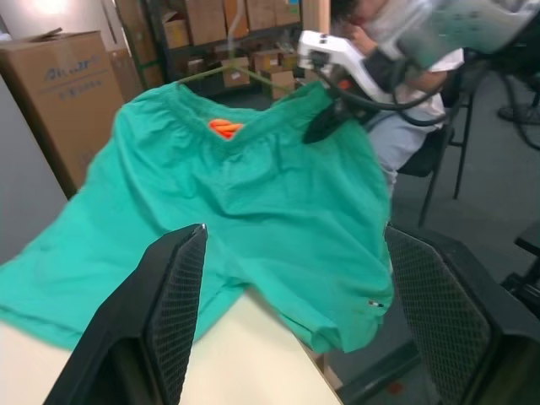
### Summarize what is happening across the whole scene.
A green garment is held up over a pale tabletop, with another robot arm gripping it near the top right. Dark gripper fingers frame the view in the foreground. Behind are cardboard boxes, shelves and a person sitting on a chair.

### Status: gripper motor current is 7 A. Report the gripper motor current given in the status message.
The gripper motor current is 7 A.

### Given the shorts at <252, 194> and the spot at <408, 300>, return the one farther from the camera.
shorts at <252, 194>

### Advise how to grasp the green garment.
Pinch the fabric edge gently, without pulling hard.

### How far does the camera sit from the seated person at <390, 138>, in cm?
102.7

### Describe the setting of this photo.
It is an indoor workspace with a pale tabletop, cardboard boxes and shelves in the background.

